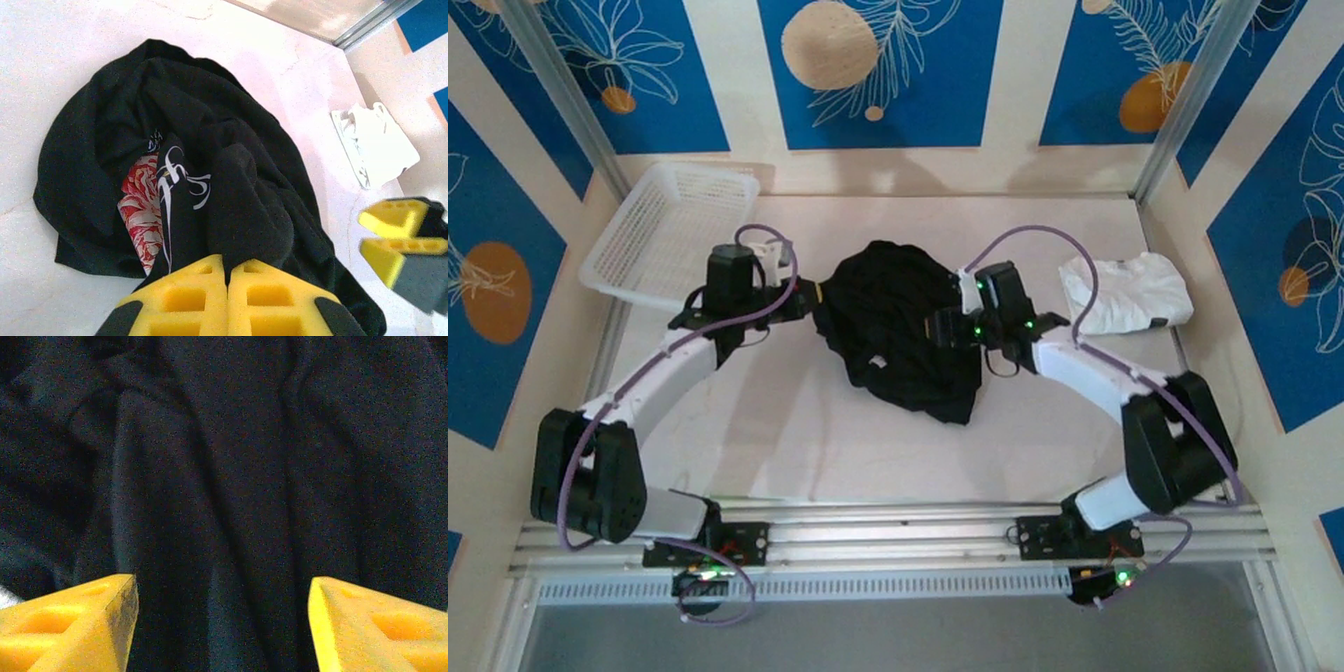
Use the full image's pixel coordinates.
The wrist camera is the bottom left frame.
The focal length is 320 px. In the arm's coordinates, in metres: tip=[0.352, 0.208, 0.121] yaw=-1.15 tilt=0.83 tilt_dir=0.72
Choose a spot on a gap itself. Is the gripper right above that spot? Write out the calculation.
Gap itself: pixel (221, 595)
Where the gripper would land: (257, 588)
Error right in the picture ≈ -0.013 m
Error up in the picture ≈ -0.003 m
Picture right, in the arm's axes = (cos(yaw), sin(yaw)) = (cos(-1.15), sin(-1.15)) = (0.408, -0.913)
Picture up, in the arm's axes = (-sin(yaw), cos(yaw)) = (0.913, 0.408)
Move = error right × picture right + error up × picture up = -0.013 × (0.408, -0.913) + (-0.003) × (0.913, 0.408) = (-0.008, 0.011) m
New position = tip + move = (0.352, 0.208) + (-0.008, 0.011) = (0.344, 0.219) m
Distance to move = √((-0.008)² + 0.011²) = 0.014 m
Lined up (within 0.02 m)? 0.014 < 0.02, so yes
